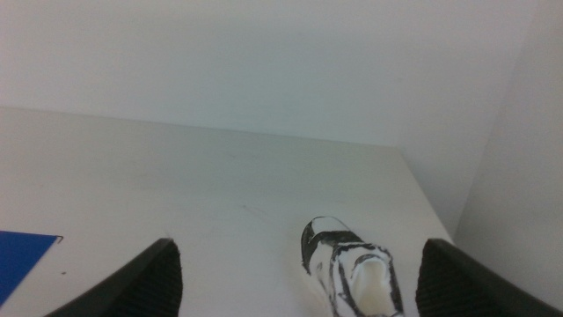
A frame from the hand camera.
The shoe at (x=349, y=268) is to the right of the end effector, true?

Yes.

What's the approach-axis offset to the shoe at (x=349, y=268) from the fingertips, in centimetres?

13.0 cm.

